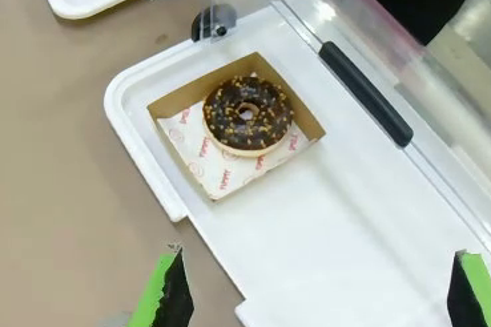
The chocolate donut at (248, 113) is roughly 9.1 cm across.
